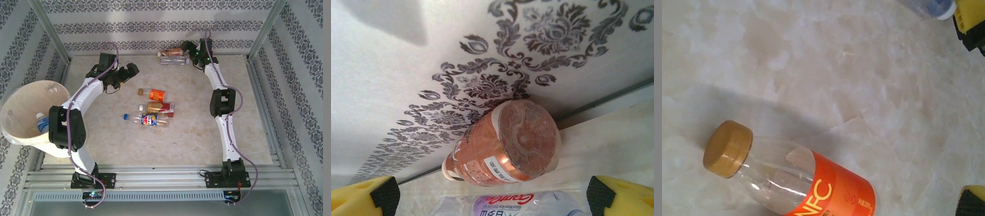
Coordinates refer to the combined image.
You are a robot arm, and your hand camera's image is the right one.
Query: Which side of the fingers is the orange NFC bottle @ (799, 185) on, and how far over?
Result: Left 0.3 centimetres
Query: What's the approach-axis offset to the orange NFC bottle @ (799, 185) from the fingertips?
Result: 10.9 centimetres
